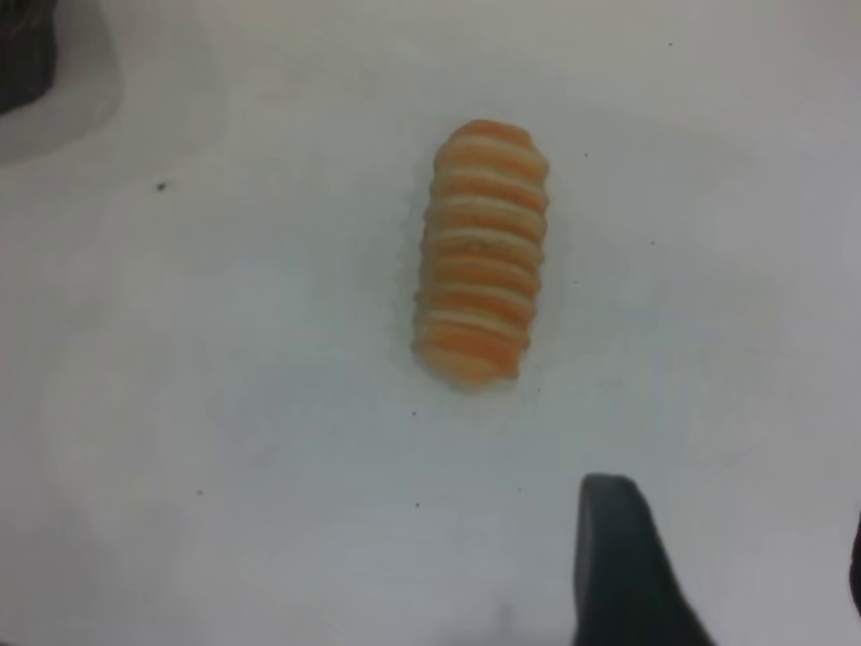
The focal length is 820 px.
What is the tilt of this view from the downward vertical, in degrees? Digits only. 21
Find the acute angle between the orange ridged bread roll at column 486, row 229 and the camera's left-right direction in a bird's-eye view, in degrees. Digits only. 83
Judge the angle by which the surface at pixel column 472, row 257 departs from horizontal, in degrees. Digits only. 6
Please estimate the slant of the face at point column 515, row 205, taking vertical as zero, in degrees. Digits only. 71
